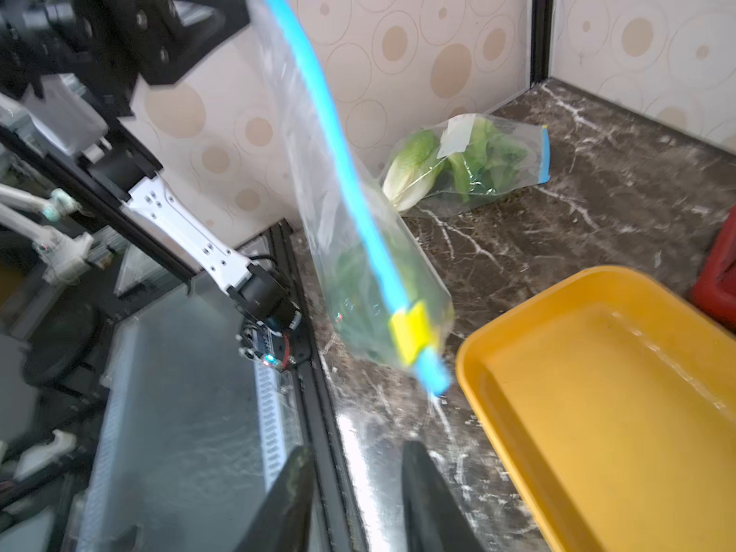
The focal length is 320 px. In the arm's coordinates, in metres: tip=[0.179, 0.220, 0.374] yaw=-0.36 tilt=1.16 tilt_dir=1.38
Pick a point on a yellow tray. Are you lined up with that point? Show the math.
Yellow tray: pixel (648, 428)
Where the gripper would land if lowered straight down: (474, 525)
Gap right in the image ≈ 0.203 m
Gap up in the image ≈ 0.080 m
Image right, in the arm's axes = (cos(yaw), sin(yaw)) = (cos(-0.36), sin(-0.36)) = (0.936, -0.352)
Image up, in the arm's axes = (-sin(yaw), cos(yaw)) = (0.352, 0.936)
Move = gap right × image right + gap up × image up = 0.203 × (0.936, -0.352) + 0.080 × (0.352, 0.936) = (0.218, 0.003) m
New position = tip + move = (0.179, 0.220) + (0.218, 0.003) = (0.397, 0.223) m
Length of the move = √(0.218² + 0.003²) = 0.218 m
Lined up (within 0.02 m)? 0.218 ≥ 0.02, so no
